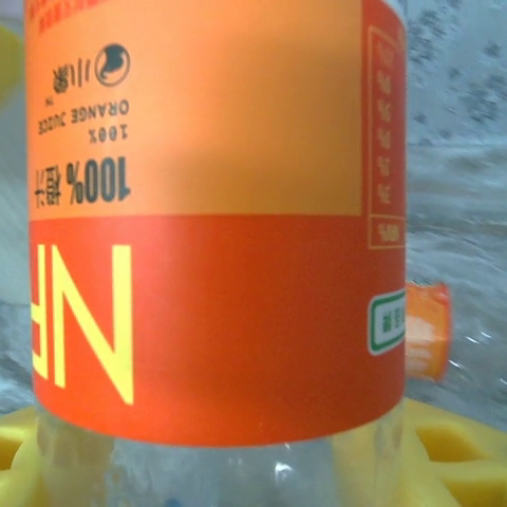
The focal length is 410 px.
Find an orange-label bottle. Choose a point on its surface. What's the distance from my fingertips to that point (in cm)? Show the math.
Where the fingertips would meet: pixel (219, 410), depth ~ 9.3 cm
Orange-label bottle: pixel (217, 153), depth ~ 5.2 cm
Ahead = object depth - fingertip depth = 5.2 - 9.3 = -4.1 cm
Right of the fingertips ~ -0.1 cm
Down from the fingertips ~ -4.8 cm
Distance = sqrt(ahead**2 + right**2 + down**2) = sqrt((-4.1)**2 + (-0.1)**2 + (-4.8)**2) = 6.3 cm
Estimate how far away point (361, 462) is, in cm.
6.0
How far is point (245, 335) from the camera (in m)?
0.05
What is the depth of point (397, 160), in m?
0.07
